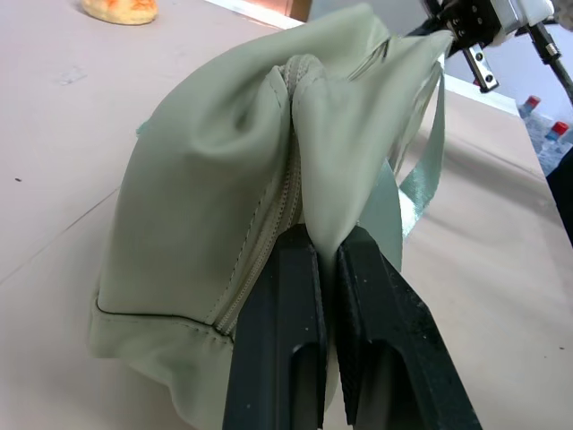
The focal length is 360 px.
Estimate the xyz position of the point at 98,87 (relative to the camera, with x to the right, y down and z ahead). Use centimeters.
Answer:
(-18.4, -12.6, 33.8)

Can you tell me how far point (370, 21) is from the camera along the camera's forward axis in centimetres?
13.6

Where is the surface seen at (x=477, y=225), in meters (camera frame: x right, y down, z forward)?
(0.177, 0.007, 0.329)

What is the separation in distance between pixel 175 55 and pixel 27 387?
39.5 cm

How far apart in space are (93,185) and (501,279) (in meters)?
0.320

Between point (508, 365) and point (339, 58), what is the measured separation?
21.8 centimetres

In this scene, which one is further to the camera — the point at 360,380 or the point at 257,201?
the point at 257,201

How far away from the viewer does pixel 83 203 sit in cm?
23.6

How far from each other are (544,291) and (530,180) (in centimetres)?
19.9

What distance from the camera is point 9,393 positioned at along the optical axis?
0.150m

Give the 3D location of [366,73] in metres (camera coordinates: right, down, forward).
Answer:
(0.025, -0.046, 0.111)

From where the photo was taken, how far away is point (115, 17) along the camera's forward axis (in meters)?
0.450

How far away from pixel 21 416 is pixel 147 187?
0.425ft

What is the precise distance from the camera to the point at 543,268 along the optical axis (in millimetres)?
307

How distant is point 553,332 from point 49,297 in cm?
32.9

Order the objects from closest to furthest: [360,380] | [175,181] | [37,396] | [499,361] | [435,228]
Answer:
1. [360,380]
2. [175,181]
3. [37,396]
4. [499,361]
5. [435,228]

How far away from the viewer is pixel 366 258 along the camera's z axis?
0.233 ft

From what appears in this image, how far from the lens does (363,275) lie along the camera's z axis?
2.65 inches

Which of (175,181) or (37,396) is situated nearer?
(175,181)

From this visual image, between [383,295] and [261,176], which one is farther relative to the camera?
[261,176]

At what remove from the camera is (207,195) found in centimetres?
9.2

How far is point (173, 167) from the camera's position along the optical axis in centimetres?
8.9

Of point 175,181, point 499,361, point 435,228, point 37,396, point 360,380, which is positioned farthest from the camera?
point 435,228
